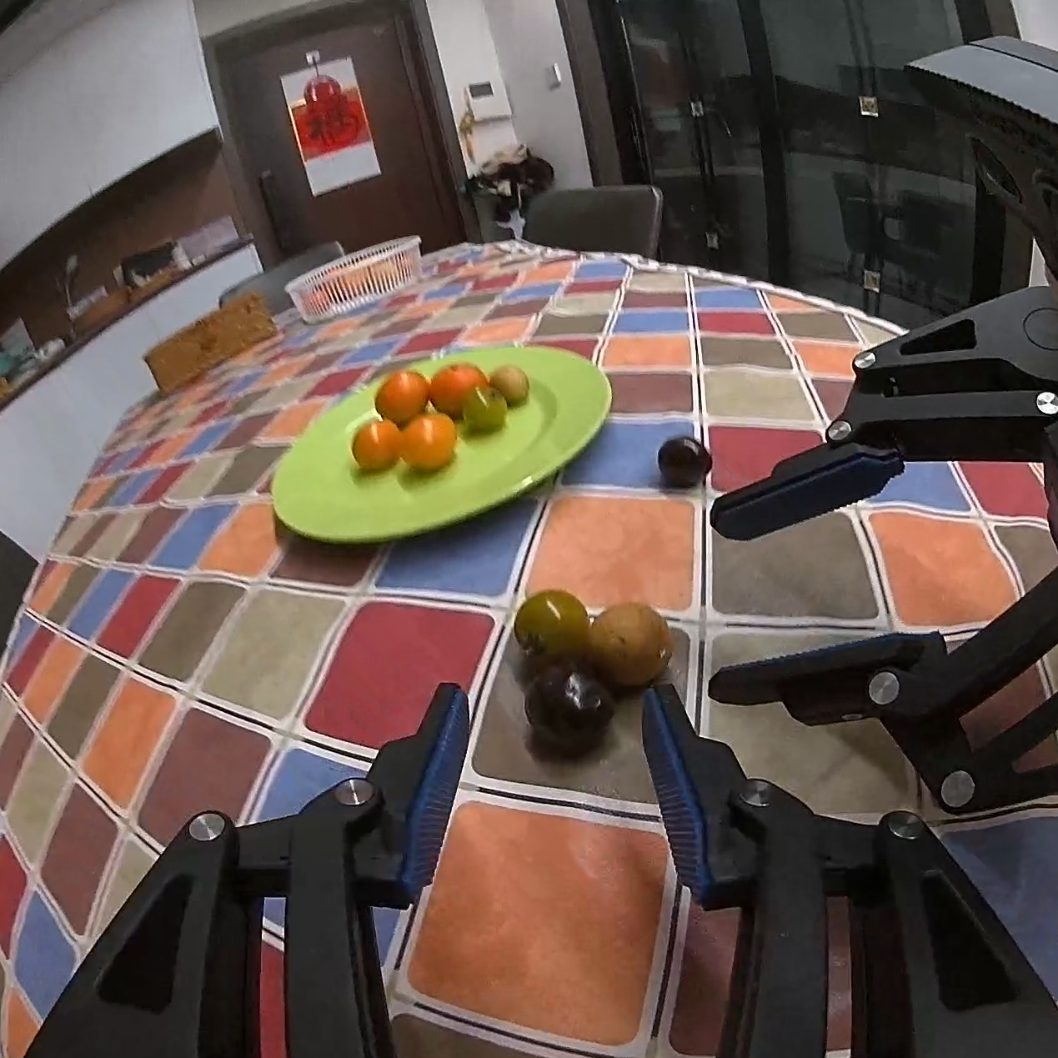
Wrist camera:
Q1. i need the depth for the dark purple fruit at (683, 460)
In centimeters, please. Roughly is fine.
A1. approximately 23 centimetres

Q2. Which is the far one, the white basket at (335, 288) or the green fruit at (549, 626)?
A2. the white basket

Q3. Can you measure the green plate at (326, 498) to the white basket at (335, 288), in centimeters? Roughly is fine.
A3. approximately 65 centimetres

